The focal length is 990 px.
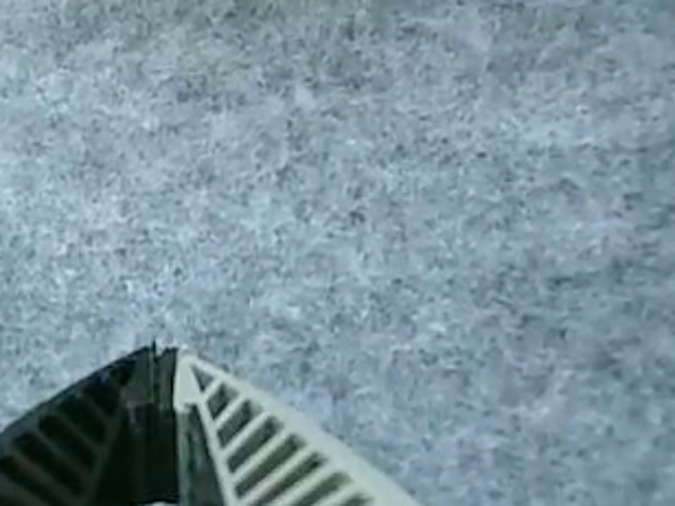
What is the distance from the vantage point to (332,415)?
134 millimetres

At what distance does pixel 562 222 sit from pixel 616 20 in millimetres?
28

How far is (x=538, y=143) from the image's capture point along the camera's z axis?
13.8cm

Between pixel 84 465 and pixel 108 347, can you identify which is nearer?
pixel 84 465

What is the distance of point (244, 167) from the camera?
13.7 centimetres

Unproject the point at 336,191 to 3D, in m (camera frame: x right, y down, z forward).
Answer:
(0.000, -0.008, 0.137)

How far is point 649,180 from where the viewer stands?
5.44 inches

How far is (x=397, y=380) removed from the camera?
13.5 cm

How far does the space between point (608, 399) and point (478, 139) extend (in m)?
0.038

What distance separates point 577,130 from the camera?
138 millimetres

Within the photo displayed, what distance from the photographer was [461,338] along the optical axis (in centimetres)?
13.6

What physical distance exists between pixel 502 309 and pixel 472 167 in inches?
0.76

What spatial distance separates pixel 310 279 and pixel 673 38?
0.058 metres

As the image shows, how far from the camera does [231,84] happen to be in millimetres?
138

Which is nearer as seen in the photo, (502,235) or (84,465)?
(84,465)

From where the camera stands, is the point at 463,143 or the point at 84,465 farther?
the point at 463,143

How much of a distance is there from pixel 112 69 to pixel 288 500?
0.225 ft

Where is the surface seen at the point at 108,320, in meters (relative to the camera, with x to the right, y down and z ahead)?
(-0.031, 0.009, 0.134)

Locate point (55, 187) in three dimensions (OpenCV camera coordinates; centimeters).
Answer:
(-3.9, -0.9, 13.6)

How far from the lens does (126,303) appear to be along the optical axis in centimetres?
13.5
